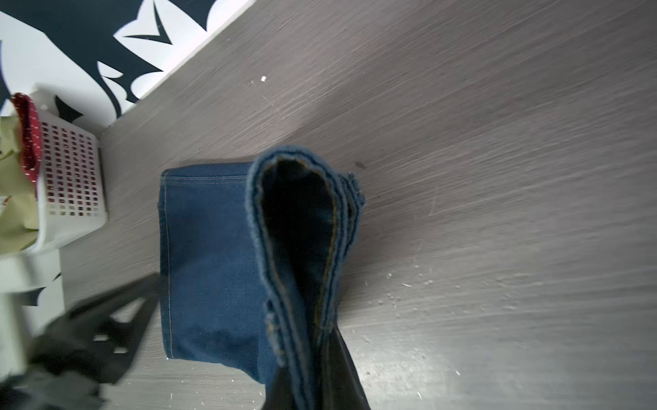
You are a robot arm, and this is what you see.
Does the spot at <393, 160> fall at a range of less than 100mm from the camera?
no
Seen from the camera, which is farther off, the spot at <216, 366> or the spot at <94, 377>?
the spot at <216, 366>
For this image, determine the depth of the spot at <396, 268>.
233mm
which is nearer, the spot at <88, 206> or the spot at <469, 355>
the spot at <469, 355>
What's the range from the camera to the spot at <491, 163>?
200mm
